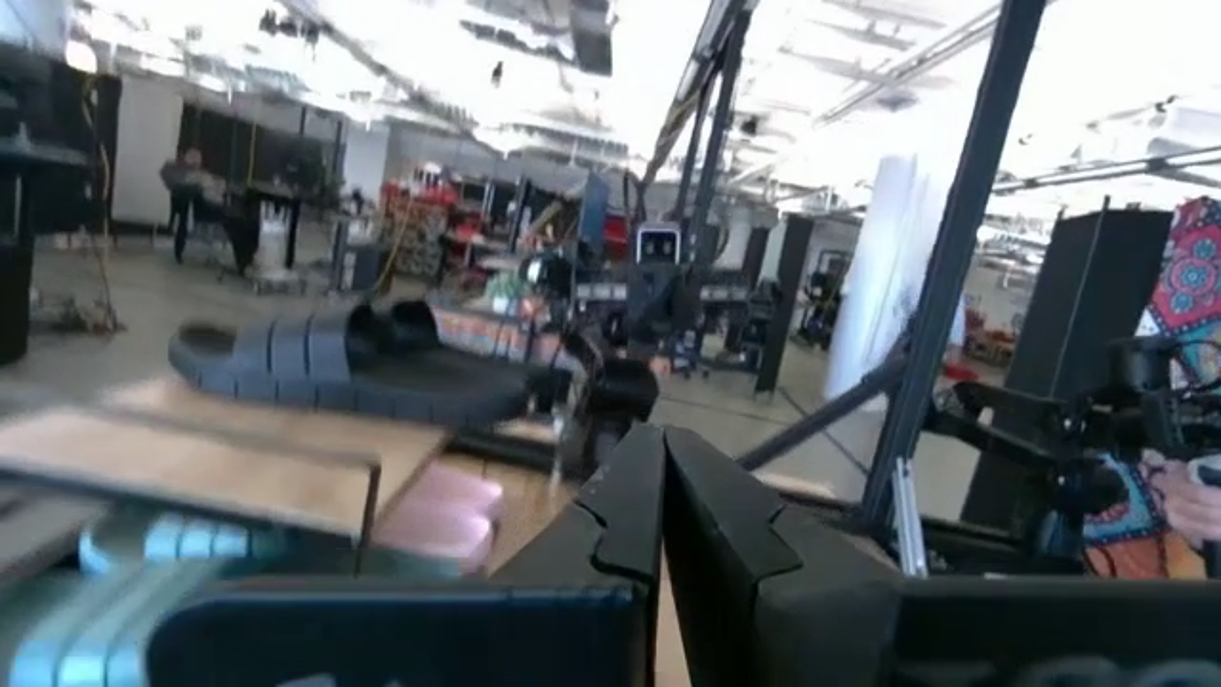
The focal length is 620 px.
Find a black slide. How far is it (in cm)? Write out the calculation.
Pixel: (371, 382)
Endpoints: (177, 334), (529, 375)
Size in pixels = √((529 - 177)² + (375 - 334)²) = 354 px
True size ≈ 25.2 cm
Depth = focal length · true size / size in pixels = 620 · 25.2 / 354 = 44.1 cm
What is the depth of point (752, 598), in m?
0.062
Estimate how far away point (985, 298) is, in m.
4.511
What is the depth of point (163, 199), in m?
4.398
